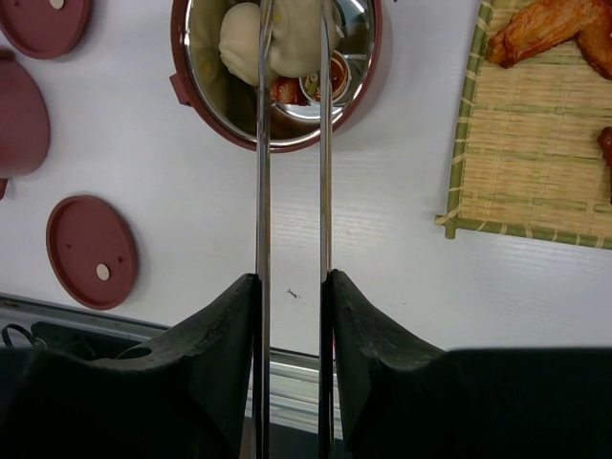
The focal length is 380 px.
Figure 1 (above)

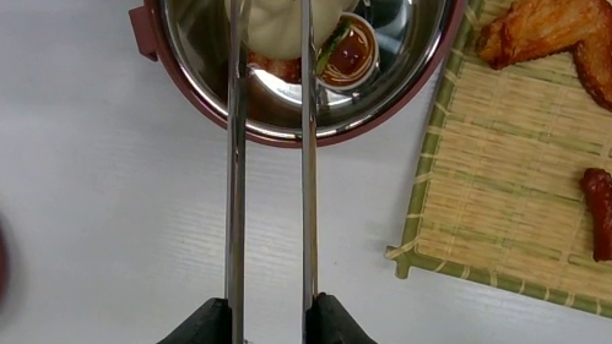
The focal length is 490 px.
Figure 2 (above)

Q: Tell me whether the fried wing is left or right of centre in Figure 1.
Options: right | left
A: right
